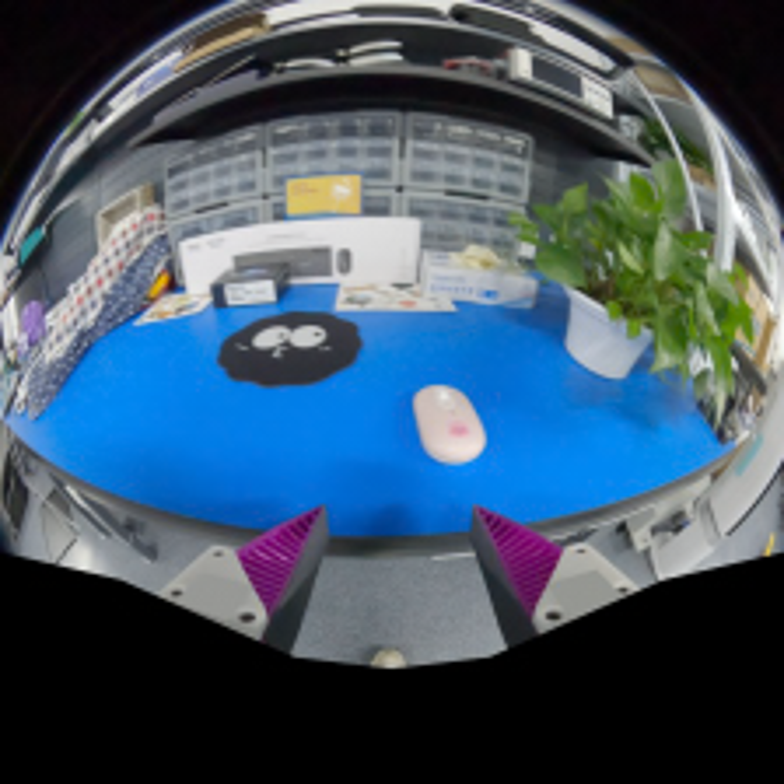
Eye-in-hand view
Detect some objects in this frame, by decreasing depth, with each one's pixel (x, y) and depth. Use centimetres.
clear plastic drawer cabinet: [449, 222]; 58.8 cm
white keyboard box: [341, 250]; 55.7 cm
clear plastic drawer cabinet: [376, 204]; 55.5 cm
clear plastic drawer cabinet: [243, 215]; 54.0 cm
small black box: [250, 285]; 49.9 cm
yellow box: [334, 194]; 48.3 cm
clear plastic drawer cabinet: [442, 152]; 48.0 cm
clear plastic drawer cabinet: [365, 145]; 46.5 cm
clear plastic drawer cabinet: [229, 169]; 46.4 cm
black mouse pad: [292, 348]; 40.6 cm
pink computer mouse: [449, 428]; 26.1 cm

